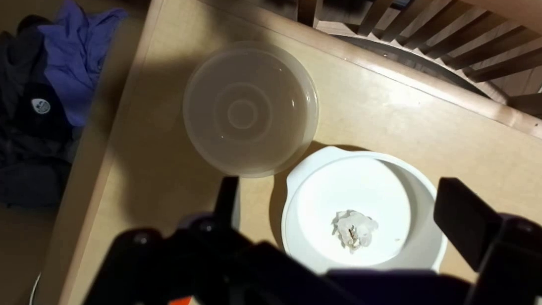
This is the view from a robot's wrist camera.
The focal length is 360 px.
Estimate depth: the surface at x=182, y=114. 55 cm.
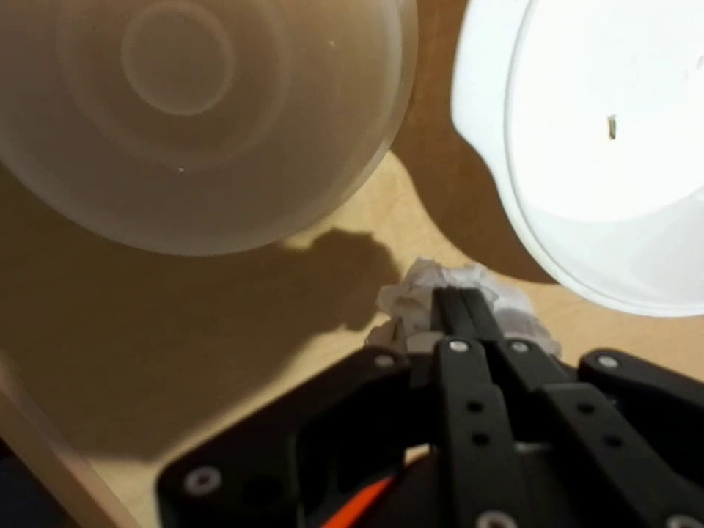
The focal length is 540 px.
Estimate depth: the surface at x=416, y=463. 9 cm.
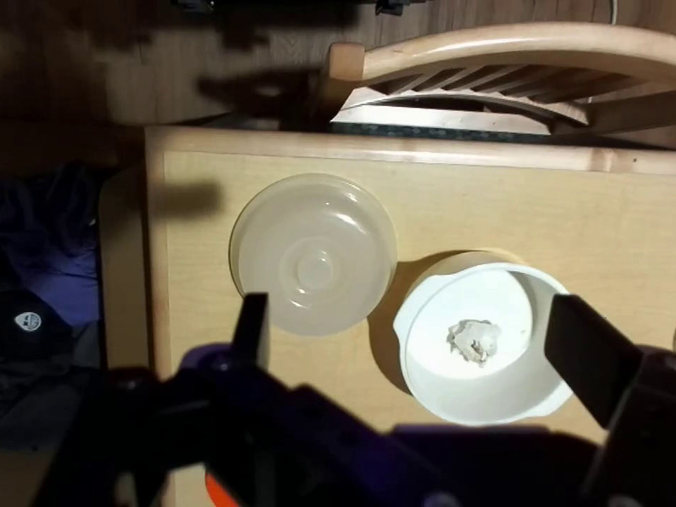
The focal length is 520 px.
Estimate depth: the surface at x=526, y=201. 64 cm.
